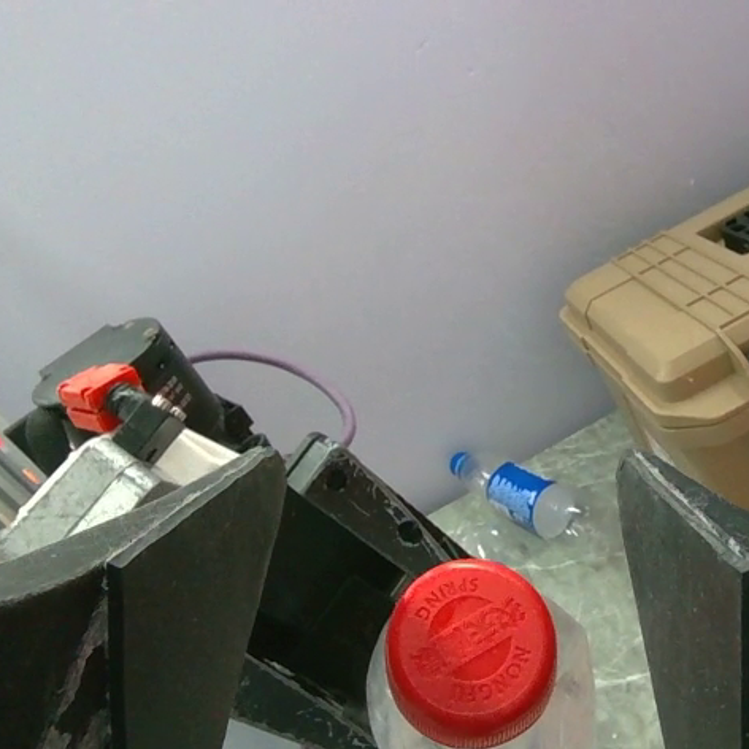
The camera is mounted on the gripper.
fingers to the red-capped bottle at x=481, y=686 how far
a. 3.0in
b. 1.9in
b. 1.9in

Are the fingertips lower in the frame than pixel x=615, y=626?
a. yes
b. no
b. no

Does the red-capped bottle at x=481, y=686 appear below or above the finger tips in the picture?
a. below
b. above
a. below

